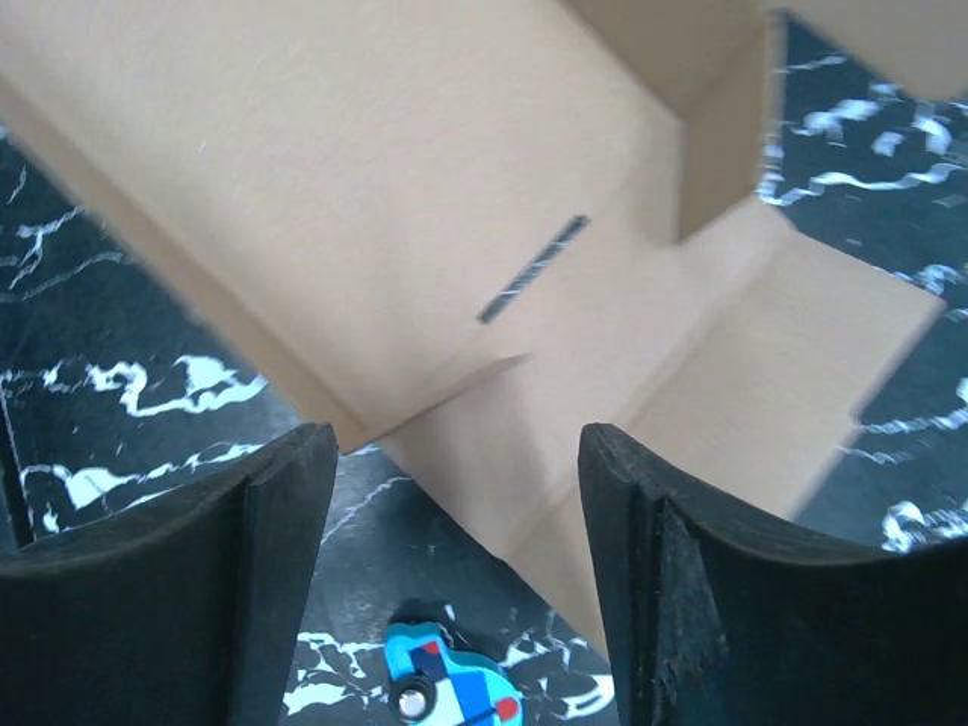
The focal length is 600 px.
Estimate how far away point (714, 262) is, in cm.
24.3
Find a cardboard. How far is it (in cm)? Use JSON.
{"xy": [348, 177], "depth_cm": 24.0}
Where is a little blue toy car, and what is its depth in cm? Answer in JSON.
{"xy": [442, 687], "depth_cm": 21.2}
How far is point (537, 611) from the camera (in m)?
0.234
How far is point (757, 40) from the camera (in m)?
0.197
